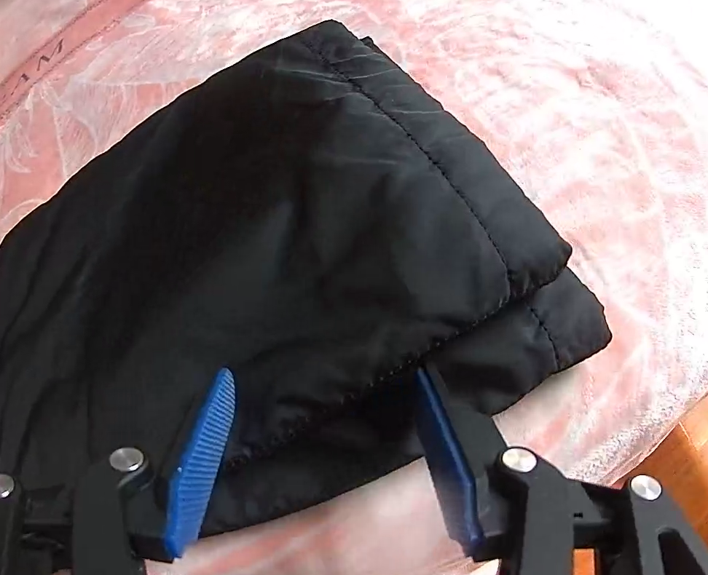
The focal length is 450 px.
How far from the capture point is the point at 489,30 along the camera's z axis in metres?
0.22

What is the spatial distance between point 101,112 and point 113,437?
0.833 ft

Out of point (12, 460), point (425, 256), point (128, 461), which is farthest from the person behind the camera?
point (12, 460)

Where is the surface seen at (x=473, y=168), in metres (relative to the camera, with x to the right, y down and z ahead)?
(0.041, -0.040, 0.145)

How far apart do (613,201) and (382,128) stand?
0.10m

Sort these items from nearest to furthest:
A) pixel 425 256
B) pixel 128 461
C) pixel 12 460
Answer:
pixel 128 461 < pixel 425 256 < pixel 12 460

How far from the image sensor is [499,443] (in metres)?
0.09

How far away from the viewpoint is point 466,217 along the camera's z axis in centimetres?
13.4

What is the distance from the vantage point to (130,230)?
0.596ft

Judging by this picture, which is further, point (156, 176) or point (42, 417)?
point (156, 176)

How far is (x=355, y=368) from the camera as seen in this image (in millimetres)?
127

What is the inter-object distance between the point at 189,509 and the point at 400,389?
0.07 metres

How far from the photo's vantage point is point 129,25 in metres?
0.33

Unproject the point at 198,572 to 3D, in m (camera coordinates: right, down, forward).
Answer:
(-0.057, 0.110, 0.137)

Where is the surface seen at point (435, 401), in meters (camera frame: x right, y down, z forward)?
(0.020, 0.027, 0.102)

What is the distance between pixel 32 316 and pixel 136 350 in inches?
3.20

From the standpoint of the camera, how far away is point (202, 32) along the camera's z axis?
0.29 meters

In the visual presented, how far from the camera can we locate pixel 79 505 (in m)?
0.06

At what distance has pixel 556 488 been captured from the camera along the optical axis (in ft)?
0.23

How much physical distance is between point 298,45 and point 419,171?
111 millimetres

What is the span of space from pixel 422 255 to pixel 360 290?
0.071 ft

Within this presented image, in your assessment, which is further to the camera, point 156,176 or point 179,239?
point 156,176
